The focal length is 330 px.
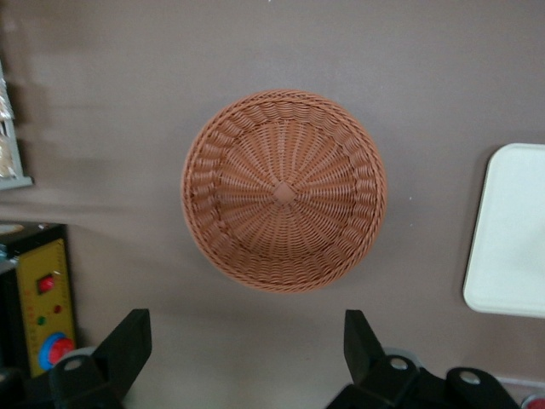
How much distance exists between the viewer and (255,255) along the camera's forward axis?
53.5 cm

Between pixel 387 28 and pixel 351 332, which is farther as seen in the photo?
pixel 387 28

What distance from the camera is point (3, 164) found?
0.52 m

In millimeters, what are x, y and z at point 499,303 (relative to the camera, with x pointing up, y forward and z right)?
(-152, 526, 360)

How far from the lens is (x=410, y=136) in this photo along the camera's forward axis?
487mm

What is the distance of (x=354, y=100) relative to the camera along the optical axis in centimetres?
48.3

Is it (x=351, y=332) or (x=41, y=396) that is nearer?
(x=41, y=396)

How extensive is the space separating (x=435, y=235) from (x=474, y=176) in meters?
0.10

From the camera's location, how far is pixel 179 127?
515 millimetres

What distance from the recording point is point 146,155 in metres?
0.53

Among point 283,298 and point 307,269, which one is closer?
point 307,269

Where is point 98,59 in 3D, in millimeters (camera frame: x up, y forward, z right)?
(230, 504, -271)

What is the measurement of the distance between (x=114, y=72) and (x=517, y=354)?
793 mm

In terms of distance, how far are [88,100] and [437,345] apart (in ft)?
2.29

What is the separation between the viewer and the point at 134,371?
0.436ft

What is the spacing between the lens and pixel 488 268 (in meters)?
0.52

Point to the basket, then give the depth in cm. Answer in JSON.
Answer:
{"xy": [284, 189], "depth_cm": 50.8}

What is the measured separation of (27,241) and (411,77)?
2.003ft
